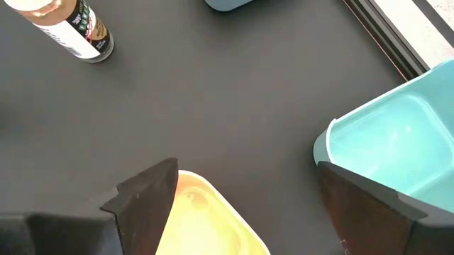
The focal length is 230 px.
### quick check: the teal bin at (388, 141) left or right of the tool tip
Right!

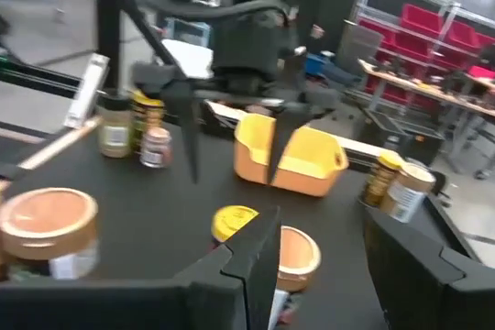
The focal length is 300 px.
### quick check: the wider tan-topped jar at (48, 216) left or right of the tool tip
Left!

